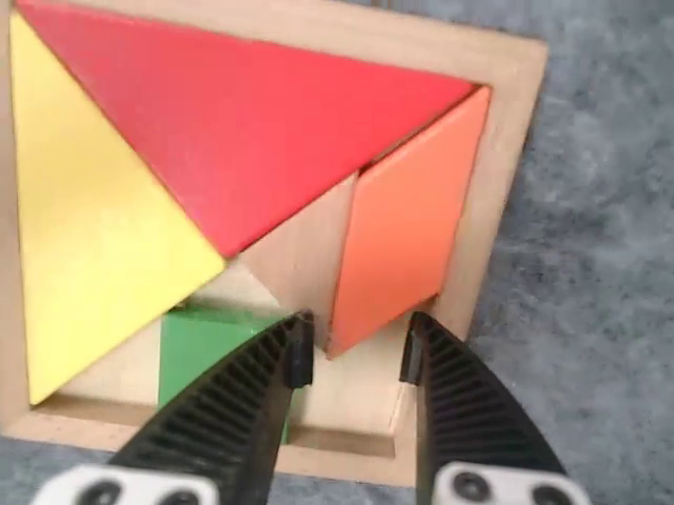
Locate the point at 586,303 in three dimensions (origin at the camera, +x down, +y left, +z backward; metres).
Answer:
(0.015, -0.068, -0.128)

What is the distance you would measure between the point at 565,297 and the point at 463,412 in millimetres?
55

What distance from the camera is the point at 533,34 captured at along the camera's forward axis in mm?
106

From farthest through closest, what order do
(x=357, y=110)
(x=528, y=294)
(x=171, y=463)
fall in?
(x=528, y=294) > (x=357, y=110) > (x=171, y=463)

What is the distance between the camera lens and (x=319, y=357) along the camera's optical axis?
0.133m

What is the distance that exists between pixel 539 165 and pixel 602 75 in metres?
0.024

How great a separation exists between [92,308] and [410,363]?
0.081 meters

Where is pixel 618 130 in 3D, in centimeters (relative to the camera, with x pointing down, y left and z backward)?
(-2.7, -6.7, -11.3)

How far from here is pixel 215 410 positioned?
9.0cm

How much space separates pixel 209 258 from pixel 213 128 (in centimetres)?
3.1

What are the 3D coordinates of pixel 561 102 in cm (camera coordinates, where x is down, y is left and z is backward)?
(-3.3, -5.3, -11.1)

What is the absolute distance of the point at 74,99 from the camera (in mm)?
106

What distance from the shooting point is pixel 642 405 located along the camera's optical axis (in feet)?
0.456

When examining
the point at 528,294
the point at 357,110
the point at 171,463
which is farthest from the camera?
the point at 528,294

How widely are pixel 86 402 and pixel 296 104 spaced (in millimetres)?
106

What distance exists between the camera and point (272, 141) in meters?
0.107

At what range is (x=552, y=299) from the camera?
127 mm

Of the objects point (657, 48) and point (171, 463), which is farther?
point (657, 48)

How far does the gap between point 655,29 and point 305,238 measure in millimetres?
91

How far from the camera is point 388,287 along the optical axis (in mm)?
117

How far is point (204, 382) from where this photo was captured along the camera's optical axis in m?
0.095

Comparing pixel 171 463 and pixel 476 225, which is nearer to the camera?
pixel 171 463

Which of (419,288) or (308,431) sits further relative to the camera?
(308,431)
